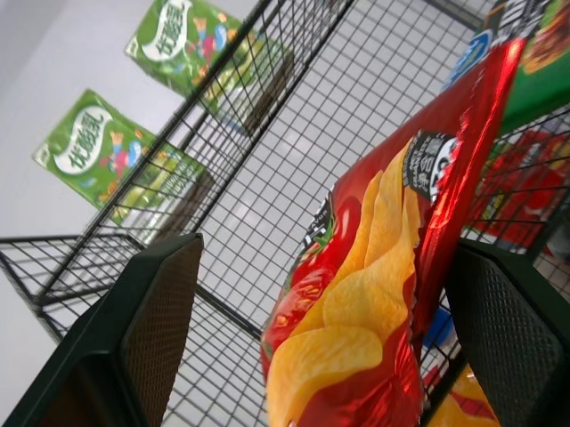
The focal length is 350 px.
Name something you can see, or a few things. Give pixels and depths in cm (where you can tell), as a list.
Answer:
- red chip bag (383, 293): 8.5 cm
- wire rack (266, 169)

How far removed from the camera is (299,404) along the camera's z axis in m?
0.093

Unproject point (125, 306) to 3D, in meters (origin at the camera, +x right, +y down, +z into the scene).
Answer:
(-0.030, 0.017, 0.065)

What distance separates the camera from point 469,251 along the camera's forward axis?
8.5 centimetres

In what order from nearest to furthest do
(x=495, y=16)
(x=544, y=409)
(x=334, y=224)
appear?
(x=544, y=409), (x=334, y=224), (x=495, y=16)

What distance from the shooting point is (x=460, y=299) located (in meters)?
0.089

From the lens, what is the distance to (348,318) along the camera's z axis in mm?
90

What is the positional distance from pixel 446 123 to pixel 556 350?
0.054 m

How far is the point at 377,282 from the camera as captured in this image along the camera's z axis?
88 millimetres

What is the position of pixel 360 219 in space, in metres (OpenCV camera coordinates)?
(0.025, 0.001, 0.117)

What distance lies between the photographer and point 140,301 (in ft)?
0.219

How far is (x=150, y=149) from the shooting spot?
183 mm

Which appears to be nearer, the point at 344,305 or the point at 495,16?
the point at 344,305

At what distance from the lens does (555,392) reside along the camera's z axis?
0.061 m

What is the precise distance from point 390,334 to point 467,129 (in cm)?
5.0

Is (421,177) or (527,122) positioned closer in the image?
(421,177)

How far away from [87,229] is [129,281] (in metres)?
0.135
